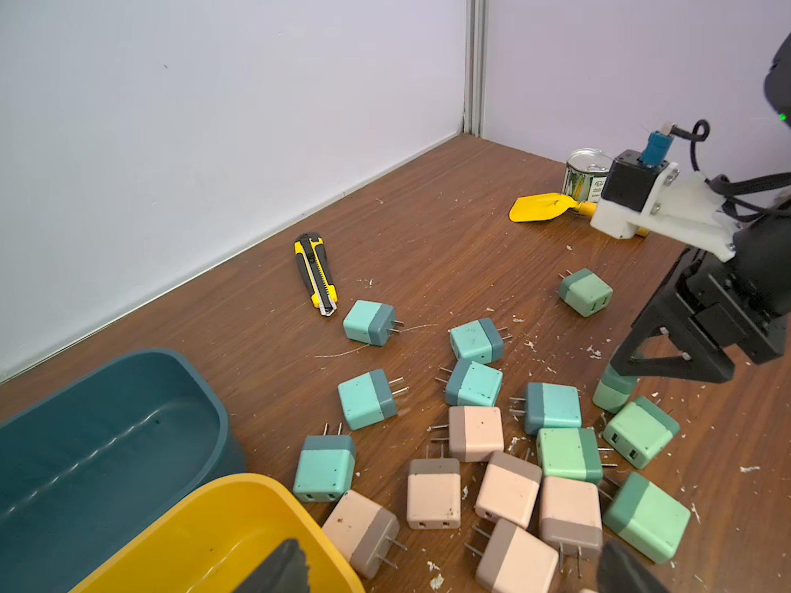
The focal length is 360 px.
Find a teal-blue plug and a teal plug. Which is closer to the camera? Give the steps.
Teal-blue plug: at (367, 397), depth ≈ 32.8 cm
Teal plug: at (321, 480), depth ≈ 28.3 cm
Compare the depths: 28.3 < 32.8
Closer to the camera: teal plug
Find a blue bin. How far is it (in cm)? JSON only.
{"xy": [62, 484], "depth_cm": 31.3}
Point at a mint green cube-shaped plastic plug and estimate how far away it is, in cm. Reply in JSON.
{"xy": [644, 518], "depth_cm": 25.8}
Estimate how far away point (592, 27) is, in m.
0.586
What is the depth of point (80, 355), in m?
0.412
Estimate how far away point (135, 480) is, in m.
0.314
